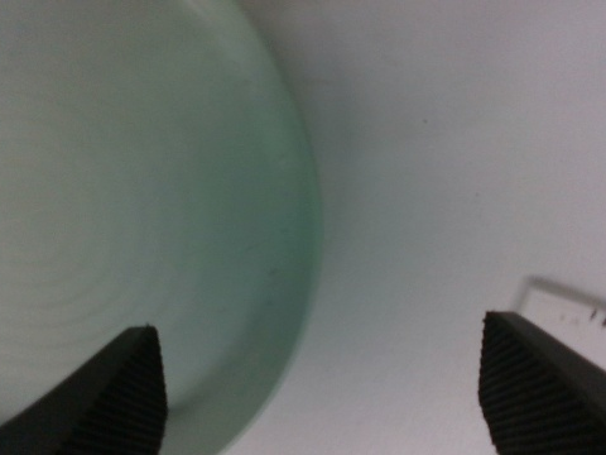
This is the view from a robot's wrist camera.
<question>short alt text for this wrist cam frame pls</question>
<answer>Gripper over a pale green dish on a light surface</answer>
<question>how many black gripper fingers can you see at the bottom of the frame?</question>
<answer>There are two, one in each bottom corner.</answer>
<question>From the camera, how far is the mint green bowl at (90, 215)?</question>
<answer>about 182 mm</answer>
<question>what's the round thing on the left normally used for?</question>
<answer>It looks like a plate or bowl, so it's normally for holding or serving food.</answer>
